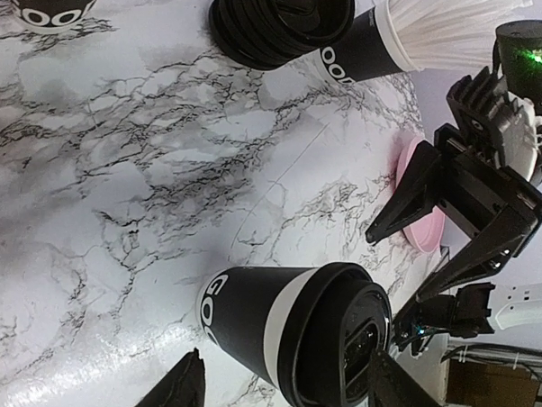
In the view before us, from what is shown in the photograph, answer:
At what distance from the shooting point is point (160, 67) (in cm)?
20.5

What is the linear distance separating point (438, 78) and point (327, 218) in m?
0.46

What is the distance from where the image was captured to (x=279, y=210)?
0.28 metres

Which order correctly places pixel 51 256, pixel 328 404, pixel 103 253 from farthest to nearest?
pixel 103 253 → pixel 51 256 → pixel 328 404

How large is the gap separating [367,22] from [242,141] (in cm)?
17.6

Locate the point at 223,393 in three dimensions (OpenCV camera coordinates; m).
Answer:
(-0.041, 0.159, 0.221)

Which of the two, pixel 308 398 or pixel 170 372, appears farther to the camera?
pixel 308 398

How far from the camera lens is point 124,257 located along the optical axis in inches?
7.21

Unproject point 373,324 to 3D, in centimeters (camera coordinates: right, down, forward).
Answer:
(5.5, 6.5, 14.9)

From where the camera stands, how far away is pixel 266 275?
7.05 inches

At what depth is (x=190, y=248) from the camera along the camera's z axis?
0.22m

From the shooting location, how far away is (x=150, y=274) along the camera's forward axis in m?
0.19

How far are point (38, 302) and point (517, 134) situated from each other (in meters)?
0.28

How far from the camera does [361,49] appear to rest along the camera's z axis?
0.28m

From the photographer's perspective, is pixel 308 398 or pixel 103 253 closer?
pixel 308 398

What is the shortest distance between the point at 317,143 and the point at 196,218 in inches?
6.31

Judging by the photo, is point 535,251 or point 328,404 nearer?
point 328,404

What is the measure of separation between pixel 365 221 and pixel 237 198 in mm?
196

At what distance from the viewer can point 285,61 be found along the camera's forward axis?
0.24m

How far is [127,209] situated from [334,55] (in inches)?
10.24

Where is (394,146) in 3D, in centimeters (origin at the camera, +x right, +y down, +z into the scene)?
(19.4, -9.1, 44.6)

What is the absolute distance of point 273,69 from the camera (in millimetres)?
255

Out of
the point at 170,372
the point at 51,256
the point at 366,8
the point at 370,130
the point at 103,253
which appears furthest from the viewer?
the point at 366,8
